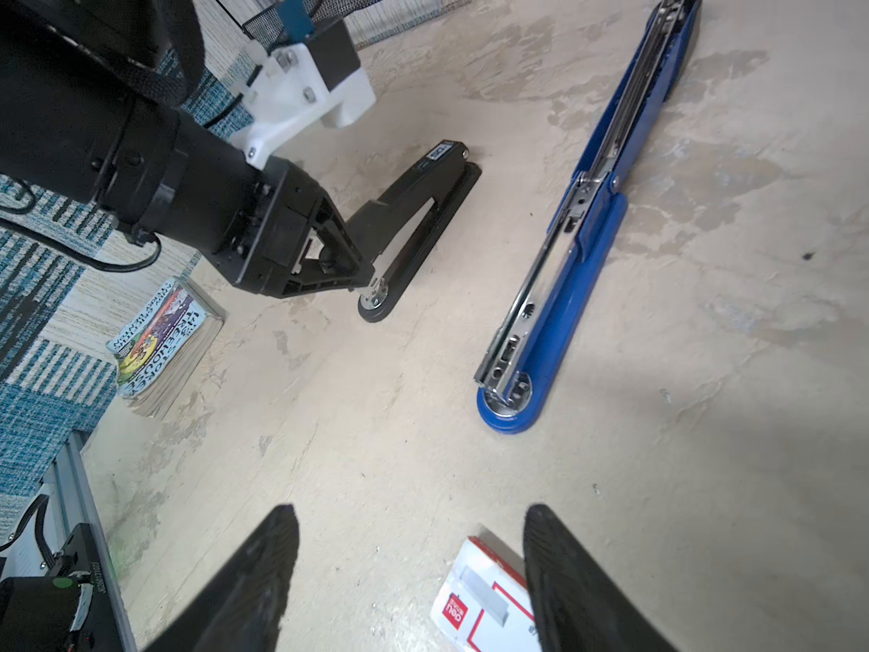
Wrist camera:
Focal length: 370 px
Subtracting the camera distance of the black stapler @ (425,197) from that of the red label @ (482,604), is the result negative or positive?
negative
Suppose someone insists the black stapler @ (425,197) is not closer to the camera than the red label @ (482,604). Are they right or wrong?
right
